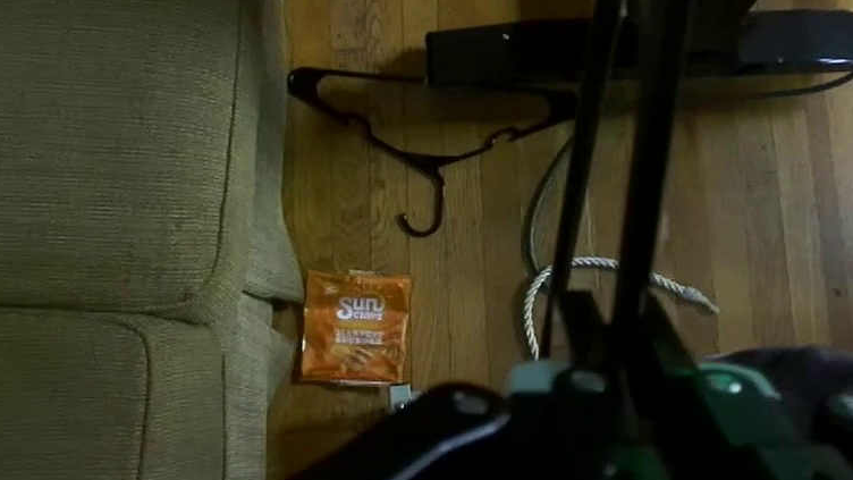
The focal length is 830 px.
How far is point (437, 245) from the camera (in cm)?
119.3
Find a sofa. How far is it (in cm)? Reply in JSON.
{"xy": [6, 193], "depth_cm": 68.5}
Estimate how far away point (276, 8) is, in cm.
99.0
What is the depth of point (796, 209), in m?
1.229
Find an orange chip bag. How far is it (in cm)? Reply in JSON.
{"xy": [356, 328], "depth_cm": 115.9}
